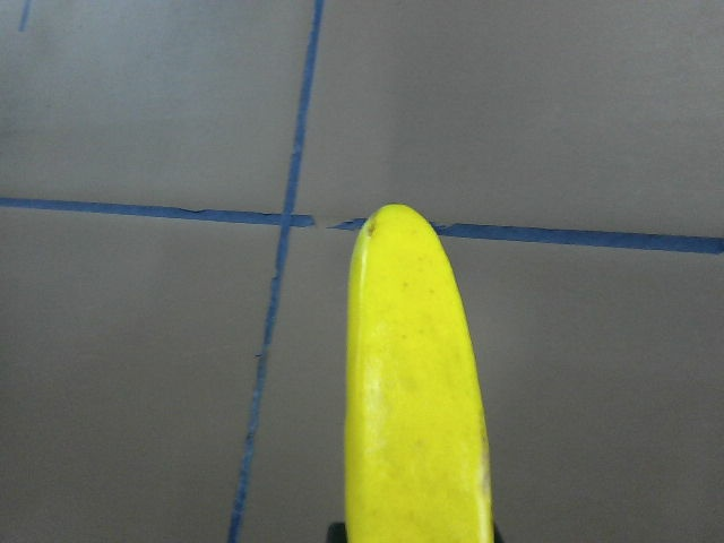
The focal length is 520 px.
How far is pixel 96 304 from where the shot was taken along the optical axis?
49.3 centimetres

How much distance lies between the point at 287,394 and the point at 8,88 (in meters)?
0.507

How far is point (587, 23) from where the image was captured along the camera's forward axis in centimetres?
36.7

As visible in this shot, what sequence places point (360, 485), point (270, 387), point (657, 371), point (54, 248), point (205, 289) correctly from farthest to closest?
point (54, 248) > point (205, 289) > point (270, 387) > point (657, 371) > point (360, 485)

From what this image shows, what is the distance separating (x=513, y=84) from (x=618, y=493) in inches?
11.03

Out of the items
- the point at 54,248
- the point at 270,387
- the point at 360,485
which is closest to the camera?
the point at 360,485

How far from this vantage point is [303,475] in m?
0.387

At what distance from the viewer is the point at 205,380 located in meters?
0.433

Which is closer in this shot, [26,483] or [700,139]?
[700,139]

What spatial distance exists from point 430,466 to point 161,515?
1.277 ft

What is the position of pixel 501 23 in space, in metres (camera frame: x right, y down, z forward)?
(0.103, -0.184, 0.390)

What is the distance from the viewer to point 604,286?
0.334 metres

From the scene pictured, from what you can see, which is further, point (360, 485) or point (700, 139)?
point (700, 139)

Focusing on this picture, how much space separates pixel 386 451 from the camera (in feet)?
0.400

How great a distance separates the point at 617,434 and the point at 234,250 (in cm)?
31.5

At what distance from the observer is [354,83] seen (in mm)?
429

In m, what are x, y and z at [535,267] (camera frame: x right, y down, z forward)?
(0.116, -0.001, 0.352)

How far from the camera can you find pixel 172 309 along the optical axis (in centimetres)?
45.8

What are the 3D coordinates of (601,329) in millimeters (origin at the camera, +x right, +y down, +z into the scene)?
(150, 38, 331)

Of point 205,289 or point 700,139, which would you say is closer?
point 700,139

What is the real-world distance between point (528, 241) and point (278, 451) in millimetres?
241

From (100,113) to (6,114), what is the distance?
0.151 metres

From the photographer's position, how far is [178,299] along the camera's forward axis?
1.503 feet
